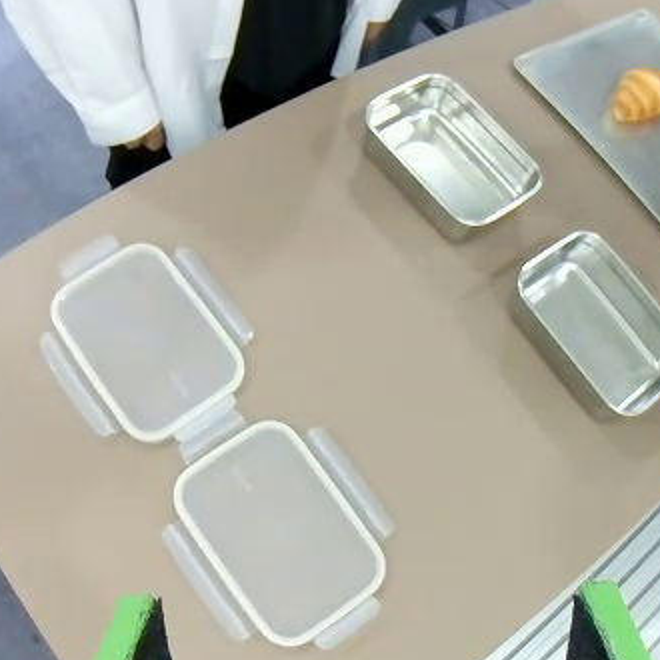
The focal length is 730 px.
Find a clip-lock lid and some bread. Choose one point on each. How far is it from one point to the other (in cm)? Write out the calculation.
Clip-lock lid: pixel (133, 321), depth ≈ 66.9 cm
Bread: pixel (643, 97), depth ≈ 83.1 cm
Difference in the image plane ≈ 65.8 cm
Depth difference = 83.1 − 66.9 = 16.2 cm
Straight-line distance = √(difference in the image plane² + depth difference²) = √(65.8² + 16.2²) = 67.8 cm
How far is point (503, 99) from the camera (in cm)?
83.4
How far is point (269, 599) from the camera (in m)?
0.620
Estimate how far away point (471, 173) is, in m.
0.786
